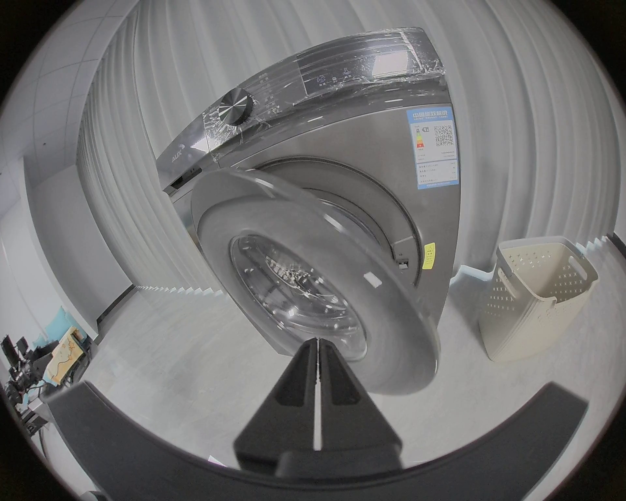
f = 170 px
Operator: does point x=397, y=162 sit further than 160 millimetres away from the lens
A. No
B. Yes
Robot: B
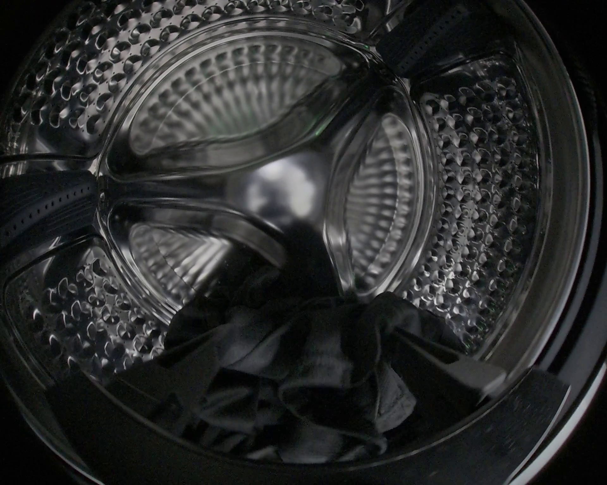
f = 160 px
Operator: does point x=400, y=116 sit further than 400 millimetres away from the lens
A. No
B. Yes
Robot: A
